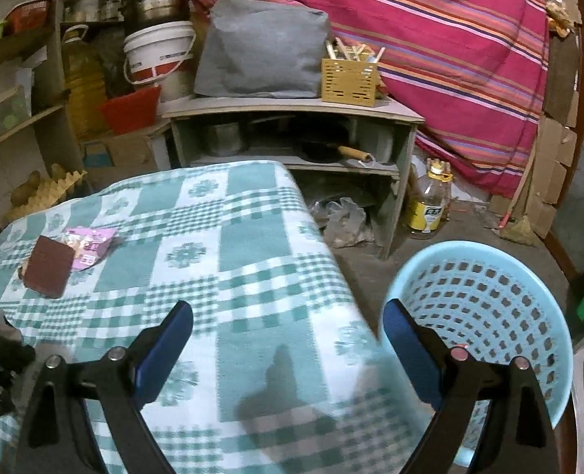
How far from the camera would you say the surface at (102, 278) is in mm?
241 millimeters
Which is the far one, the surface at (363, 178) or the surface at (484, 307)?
the surface at (363, 178)
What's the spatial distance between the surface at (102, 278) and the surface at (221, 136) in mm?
670 millimeters
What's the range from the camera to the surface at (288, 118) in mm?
943 millimeters
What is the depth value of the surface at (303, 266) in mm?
255 millimeters
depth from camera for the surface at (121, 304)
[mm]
215 millimeters
